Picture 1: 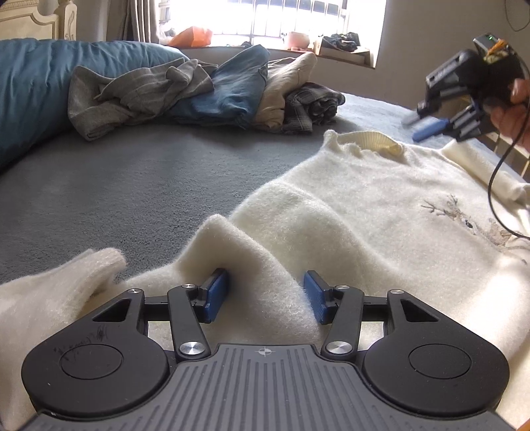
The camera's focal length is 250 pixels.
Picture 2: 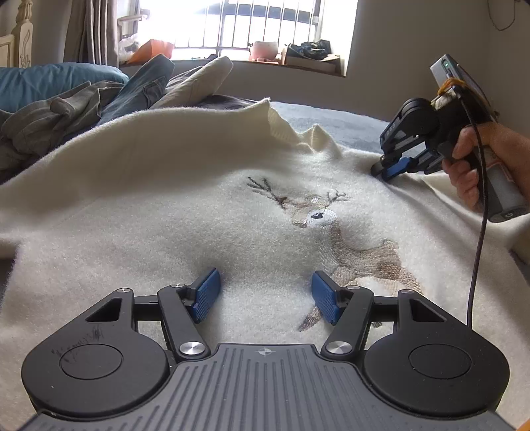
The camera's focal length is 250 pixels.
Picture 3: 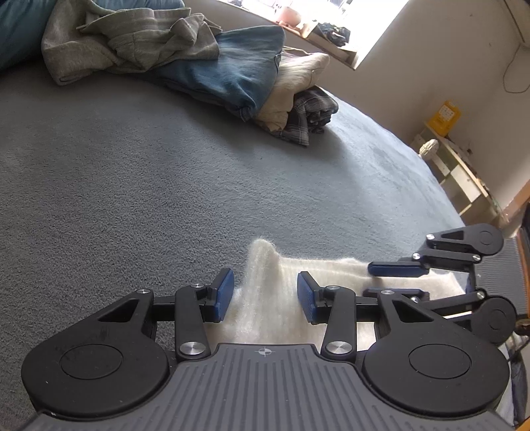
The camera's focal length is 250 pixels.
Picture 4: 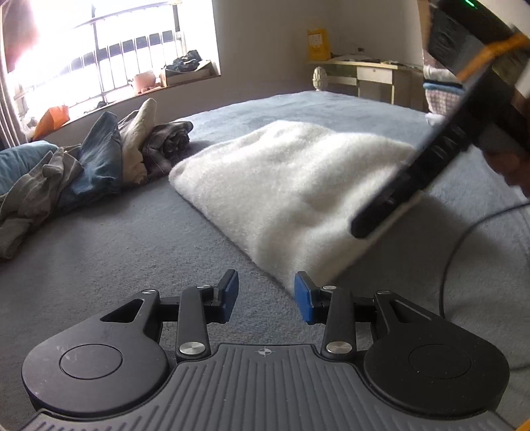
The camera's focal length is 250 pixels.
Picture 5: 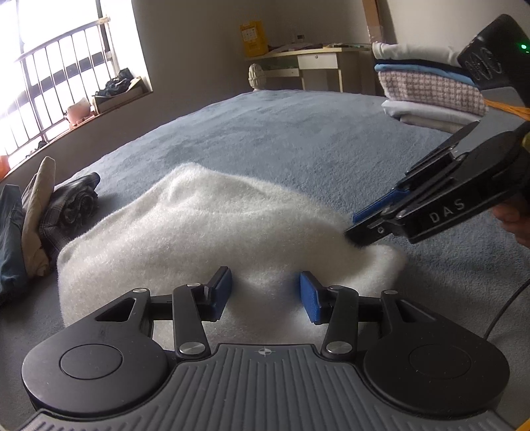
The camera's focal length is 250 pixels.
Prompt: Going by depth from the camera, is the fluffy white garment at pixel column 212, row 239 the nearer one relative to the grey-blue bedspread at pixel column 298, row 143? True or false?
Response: True.

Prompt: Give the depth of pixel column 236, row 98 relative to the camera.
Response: 94.5 cm.

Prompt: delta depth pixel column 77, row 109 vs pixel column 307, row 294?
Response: 117.3 cm.

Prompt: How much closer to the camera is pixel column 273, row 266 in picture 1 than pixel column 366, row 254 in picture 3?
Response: 13.8 cm.

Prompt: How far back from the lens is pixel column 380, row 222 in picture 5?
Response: 15.2 cm.

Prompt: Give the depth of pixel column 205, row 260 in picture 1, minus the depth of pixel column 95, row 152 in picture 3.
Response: -3.6 cm.

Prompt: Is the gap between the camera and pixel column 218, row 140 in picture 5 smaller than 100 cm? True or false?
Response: True.

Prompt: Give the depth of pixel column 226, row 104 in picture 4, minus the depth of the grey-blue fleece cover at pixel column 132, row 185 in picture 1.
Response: 138.0 cm.

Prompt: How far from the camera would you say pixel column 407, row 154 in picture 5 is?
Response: 34.6 cm.

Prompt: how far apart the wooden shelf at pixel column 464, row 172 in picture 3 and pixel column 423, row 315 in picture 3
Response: 175.9 cm.

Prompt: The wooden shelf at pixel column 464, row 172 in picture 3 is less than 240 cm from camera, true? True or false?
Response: True.

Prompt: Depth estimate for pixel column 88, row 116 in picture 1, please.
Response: 31.3 cm.

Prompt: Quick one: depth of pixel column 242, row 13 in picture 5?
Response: 141.3 cm.

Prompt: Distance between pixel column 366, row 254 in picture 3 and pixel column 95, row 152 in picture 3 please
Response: 30.8 cm.

